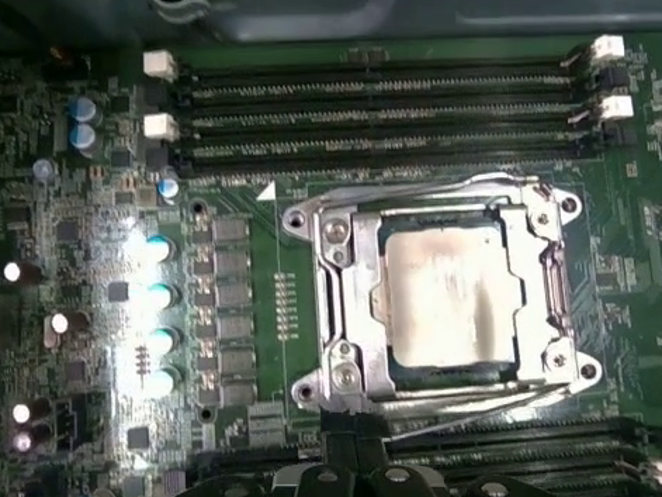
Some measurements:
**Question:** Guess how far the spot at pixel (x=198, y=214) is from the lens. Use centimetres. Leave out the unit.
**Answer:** 18.6

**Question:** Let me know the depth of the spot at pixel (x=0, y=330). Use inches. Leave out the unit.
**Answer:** 6.6

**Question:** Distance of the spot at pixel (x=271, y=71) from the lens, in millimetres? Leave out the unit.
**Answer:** 189

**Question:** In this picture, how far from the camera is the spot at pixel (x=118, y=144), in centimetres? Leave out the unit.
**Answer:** 18.6

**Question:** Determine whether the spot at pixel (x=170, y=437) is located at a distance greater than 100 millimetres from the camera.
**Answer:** Yes

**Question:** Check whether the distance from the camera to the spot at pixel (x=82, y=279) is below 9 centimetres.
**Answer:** No

